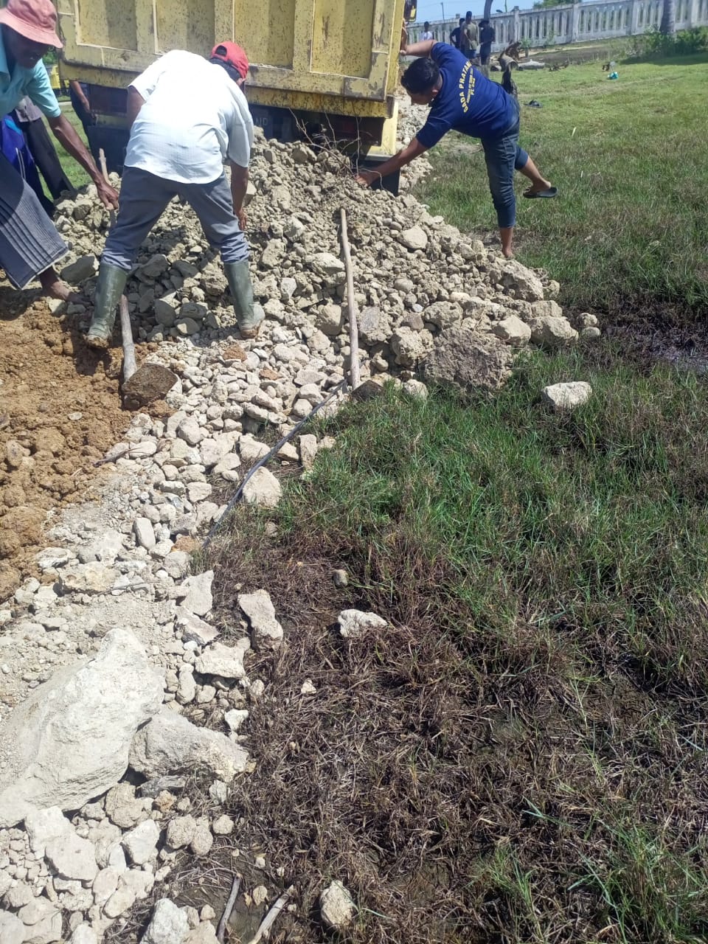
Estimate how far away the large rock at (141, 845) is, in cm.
207.0
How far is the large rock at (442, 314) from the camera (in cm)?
441.8
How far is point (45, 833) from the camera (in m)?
2.025
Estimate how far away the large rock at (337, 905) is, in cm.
190.0
